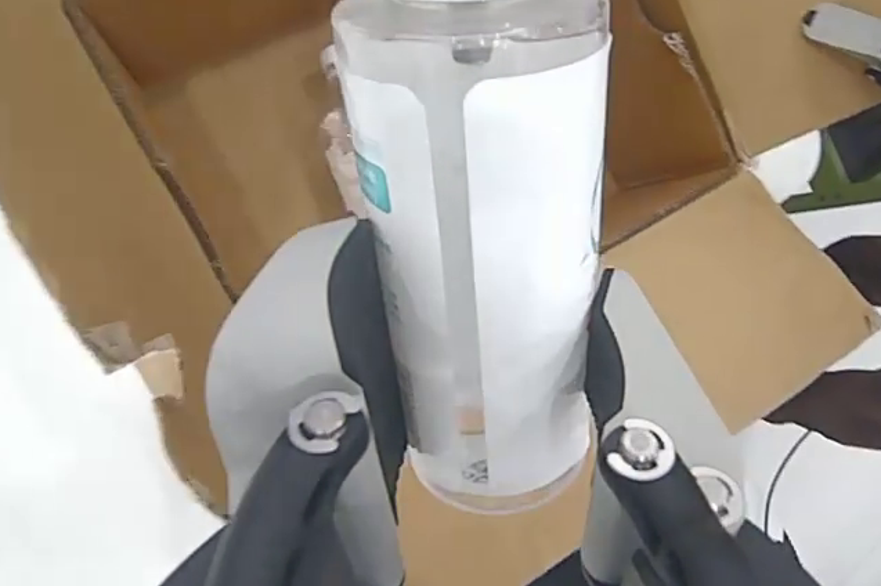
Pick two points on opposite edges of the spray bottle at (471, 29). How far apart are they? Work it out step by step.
True size ≈ 3.9 cm
Edges: (331, 23), (611, 36)
Size in the image = √((611 − 331)² + (36 − 23)²) = 280 px
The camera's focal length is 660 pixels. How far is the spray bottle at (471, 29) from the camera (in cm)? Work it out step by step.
Depth = focal length × true size ÷ size in the image = 660 × 3.9 ÷ 280 = 9.2 cm
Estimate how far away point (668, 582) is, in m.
0.074
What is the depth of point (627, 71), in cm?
43.8
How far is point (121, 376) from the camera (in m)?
0.445
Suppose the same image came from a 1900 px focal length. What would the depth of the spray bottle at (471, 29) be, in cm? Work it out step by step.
Depth = focal length × true size ÷ size in the image = 1900 × 3.9 ÷ 280 = 26.5 cm
